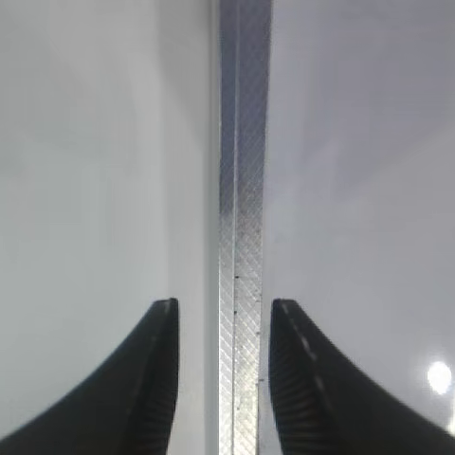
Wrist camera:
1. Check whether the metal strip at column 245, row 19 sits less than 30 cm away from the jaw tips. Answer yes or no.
Yes.
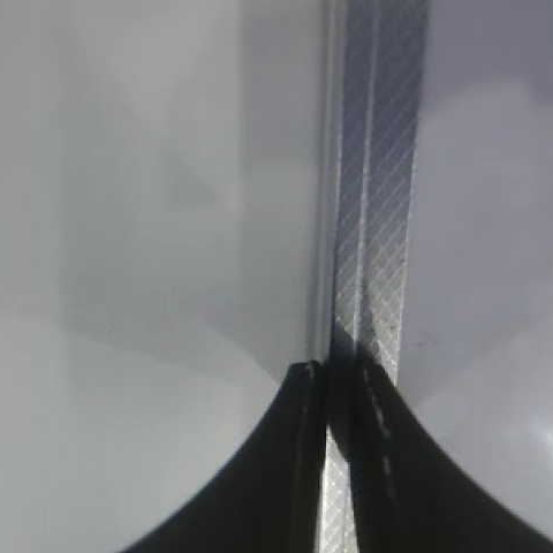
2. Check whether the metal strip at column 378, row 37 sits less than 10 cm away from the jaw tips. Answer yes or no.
Yes.
